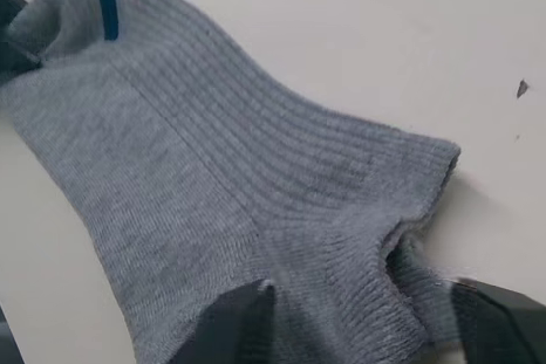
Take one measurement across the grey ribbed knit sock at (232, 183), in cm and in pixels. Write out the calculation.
Physical size ≈ 9.1 cm
Edges: (137, 361), (285, 88)
Size in the image = √((285 - 137)² + (361 - 88)²) = 311 px
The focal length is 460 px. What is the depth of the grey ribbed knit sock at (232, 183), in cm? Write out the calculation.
Depth = focal length × physical size / size in the image = 460 × 9.1 / 311 = 13.5 cm
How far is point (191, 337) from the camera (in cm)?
7.2
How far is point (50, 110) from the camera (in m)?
0.17
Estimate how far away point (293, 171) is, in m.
0.13
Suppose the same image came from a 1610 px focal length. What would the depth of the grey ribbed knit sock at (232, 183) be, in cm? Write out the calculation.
Depth = focal length × physical size / size in the image = 1610 × 9.1 / 311 = 47.1 cm
